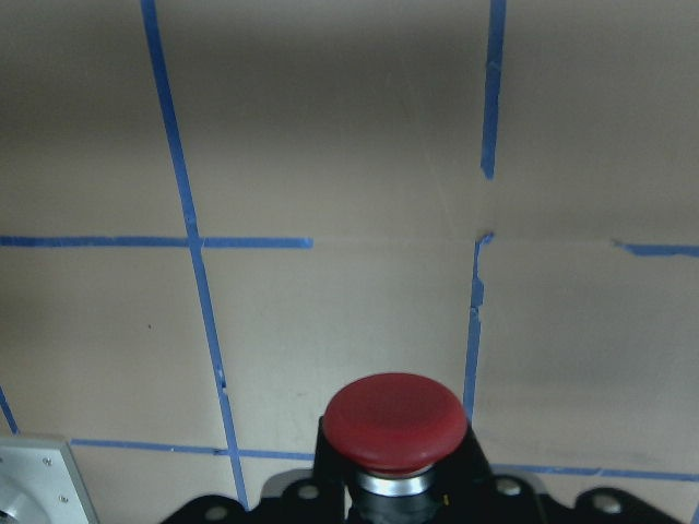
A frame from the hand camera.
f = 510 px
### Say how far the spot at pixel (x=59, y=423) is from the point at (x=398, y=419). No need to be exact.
54 cm.

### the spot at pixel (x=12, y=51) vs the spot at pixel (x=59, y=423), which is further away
The spot at pixel (x=59, y=423).

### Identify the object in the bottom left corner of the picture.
light grey metal plate with screws

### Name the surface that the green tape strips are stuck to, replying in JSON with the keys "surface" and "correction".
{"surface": "a flat, beige-grey surface", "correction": "the tape strips are blue, not green"}

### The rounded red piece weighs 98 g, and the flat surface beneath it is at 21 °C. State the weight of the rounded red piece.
The rounded red piece weighs 98 g.

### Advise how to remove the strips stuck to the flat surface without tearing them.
peel slowly from one end

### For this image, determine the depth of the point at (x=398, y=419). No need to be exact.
13 cm.

